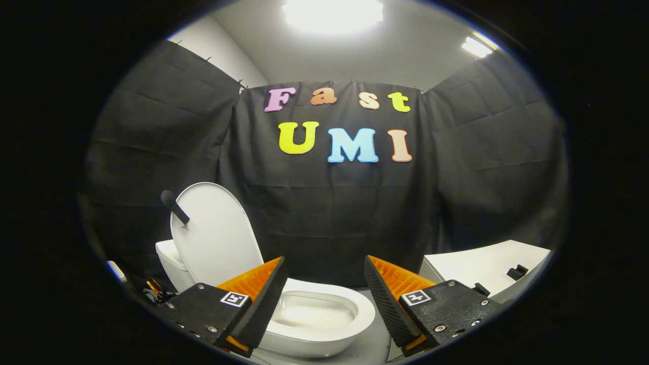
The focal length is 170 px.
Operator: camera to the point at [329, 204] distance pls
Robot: 112.7 cm.
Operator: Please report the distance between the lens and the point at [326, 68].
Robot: 181.3 cm.
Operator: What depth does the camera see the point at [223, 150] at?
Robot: 112.5 cm.
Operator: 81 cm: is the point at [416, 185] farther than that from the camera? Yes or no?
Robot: Yes.
